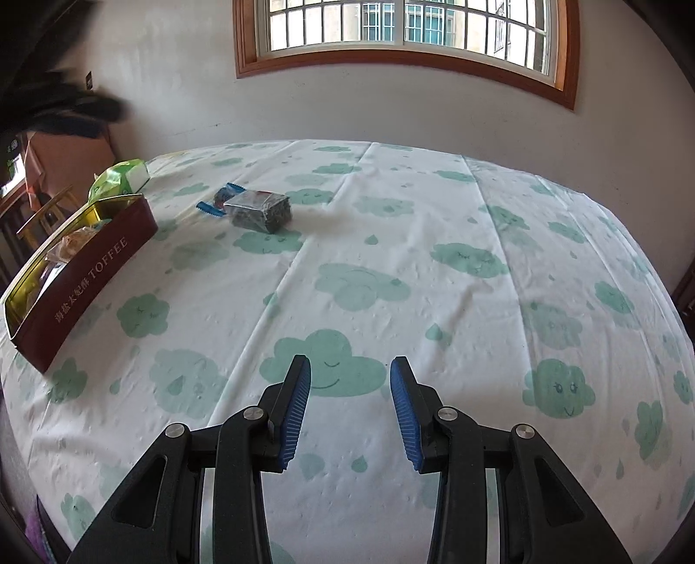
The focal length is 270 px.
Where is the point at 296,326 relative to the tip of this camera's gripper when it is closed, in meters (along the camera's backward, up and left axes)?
(-0.038, 0.016, 0.035)

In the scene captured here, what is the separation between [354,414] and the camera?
5.04 inches

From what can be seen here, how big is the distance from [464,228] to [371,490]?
0.800 feet

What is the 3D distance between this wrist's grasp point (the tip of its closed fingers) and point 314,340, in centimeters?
3.9

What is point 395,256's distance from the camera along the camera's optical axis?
21.6 centimetres

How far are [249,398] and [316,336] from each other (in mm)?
56

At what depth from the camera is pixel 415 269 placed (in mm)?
205

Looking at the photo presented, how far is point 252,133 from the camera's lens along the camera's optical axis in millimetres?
1138

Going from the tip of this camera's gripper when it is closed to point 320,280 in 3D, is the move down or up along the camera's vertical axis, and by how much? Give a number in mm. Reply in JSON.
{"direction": "up", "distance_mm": 46}

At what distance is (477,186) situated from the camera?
33.2 cm

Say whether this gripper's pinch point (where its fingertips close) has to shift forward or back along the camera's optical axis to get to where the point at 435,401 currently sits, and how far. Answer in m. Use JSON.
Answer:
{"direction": "back", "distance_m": 0.044}

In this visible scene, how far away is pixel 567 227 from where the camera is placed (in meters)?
0.272

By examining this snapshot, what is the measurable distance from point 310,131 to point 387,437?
1279 mm

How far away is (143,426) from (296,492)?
10.2 centimetres

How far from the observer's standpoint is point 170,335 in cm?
16.0

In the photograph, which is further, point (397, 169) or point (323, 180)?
point (397, 169)

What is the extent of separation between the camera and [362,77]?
0.840 m

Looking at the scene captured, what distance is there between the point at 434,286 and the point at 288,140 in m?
0.500

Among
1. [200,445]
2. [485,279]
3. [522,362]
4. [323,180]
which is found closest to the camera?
[200,445]

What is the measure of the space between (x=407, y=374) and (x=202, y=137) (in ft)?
5.593

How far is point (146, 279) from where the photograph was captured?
0.665ft

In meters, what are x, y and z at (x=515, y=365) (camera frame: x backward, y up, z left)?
(-0.143, -0.046, -0.106)

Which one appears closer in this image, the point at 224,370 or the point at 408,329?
the point at 224,370

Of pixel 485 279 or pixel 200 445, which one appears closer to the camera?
pixel 200 445

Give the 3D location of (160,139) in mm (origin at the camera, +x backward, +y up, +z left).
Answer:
(-1251, 1051, 1282)

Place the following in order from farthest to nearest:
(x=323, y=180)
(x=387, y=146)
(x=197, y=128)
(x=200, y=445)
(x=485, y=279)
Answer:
(x=197, y=128) → (x=387, y=146) → (x=323, y=180) → (x=485, y=279) → (x=200, y=445)

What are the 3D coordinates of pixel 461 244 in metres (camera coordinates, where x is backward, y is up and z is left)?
(-0.229, 0.046, -0.103)
